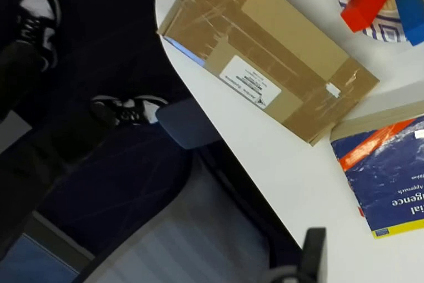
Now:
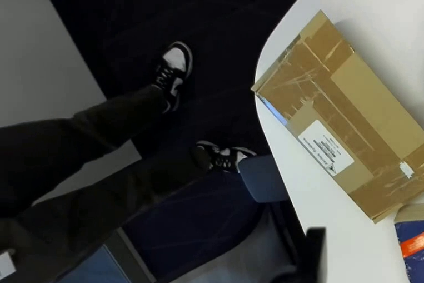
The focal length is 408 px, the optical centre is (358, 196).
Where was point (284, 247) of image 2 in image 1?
[221, 187]
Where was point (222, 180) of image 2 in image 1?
[134, 135]
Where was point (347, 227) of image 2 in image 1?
[286, 156]
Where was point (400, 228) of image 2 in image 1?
[336, 146]
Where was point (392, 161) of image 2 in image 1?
[318, 84]
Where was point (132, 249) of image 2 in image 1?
[52, 227]
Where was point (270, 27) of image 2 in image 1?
out of view
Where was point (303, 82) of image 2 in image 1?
[213, 17]
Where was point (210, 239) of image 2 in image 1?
[139, 198]
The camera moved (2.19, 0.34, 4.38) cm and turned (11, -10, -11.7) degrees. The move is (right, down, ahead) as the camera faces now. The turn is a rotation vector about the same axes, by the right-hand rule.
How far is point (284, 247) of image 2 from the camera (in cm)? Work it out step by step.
Same point in image 1: (221, 187)
Lens distortion: small
Without the rotation = (221, 187) rotated by (-11, 10, 11.7) degrees = (292, 245)
Shift in x = 292 − 284 = 8 px, too small to triangulate
Estimated depth ≈ 125.2 cm
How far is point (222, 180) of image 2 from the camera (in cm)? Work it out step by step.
Same point in image 1: (134, 135)
Lens distortion: small
Without the rotation = (134, 135) rotated by (-11, 10, 11.7) degrees = (230, 182)
Shift in x = 230 − 222 = 8 px, too small to triangulate
Estimated depth ≈ 180.1 cm
